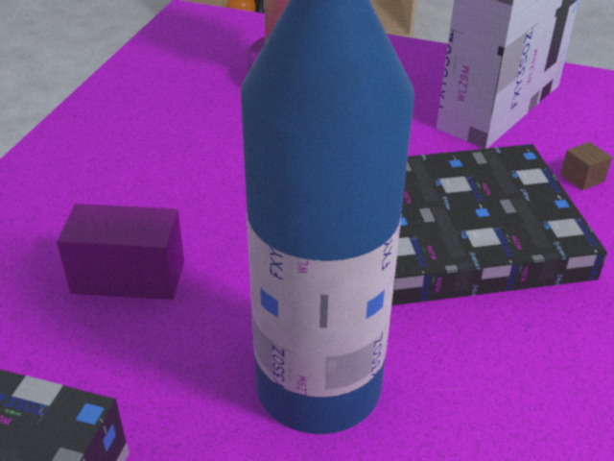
As far as I can tell, the block at x=585, y=165 is 70.6 cm from the camera.
From the lens, the book at x=488, y=227 is about 63.6 cm away.
The block at x=585, y=165 and the book at x=488, y=227 are 13.6 cm apart.
From pixel x=494, y=216 to pixel x=281, y=178 it is 30.3 cm.
